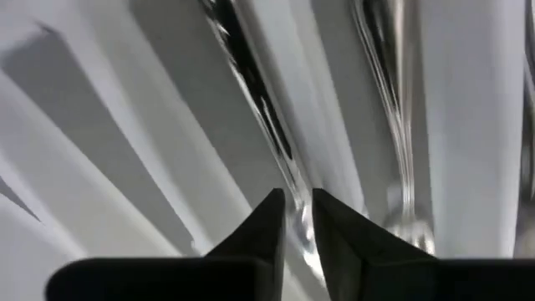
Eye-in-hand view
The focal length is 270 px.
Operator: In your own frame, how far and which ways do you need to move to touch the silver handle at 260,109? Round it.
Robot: left by 0.01 metres, up by 0.03 metres, forward by 0.02 metres
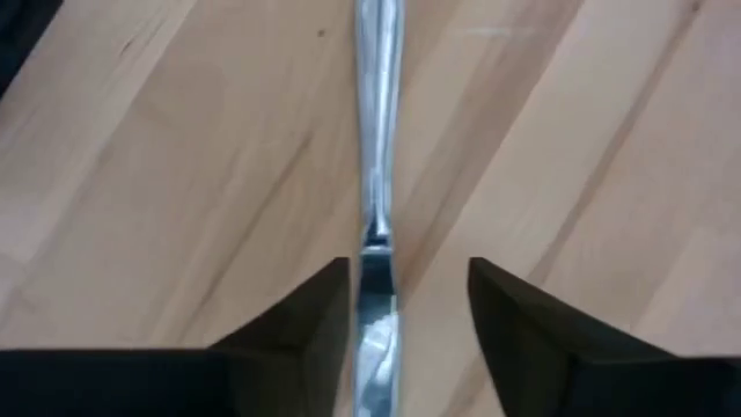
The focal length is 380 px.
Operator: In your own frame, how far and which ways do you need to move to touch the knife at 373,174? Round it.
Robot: left by 0.01 metres, up by 0.02 metres, forward by 0.05 metres
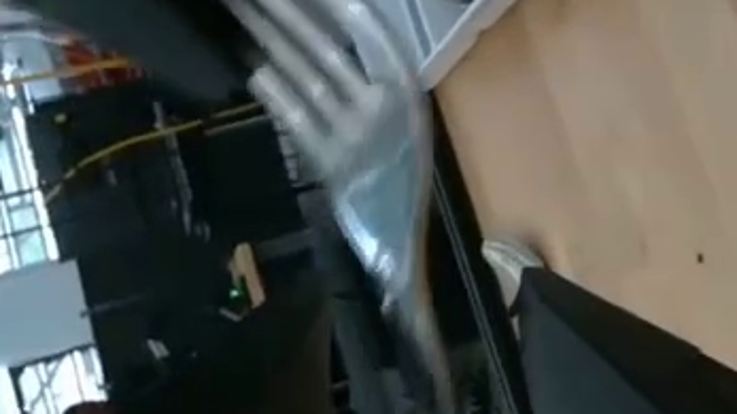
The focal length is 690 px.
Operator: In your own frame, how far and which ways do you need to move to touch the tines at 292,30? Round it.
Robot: left by 0.02 metres, up by 0.04 metres, forward by 0.01 metres
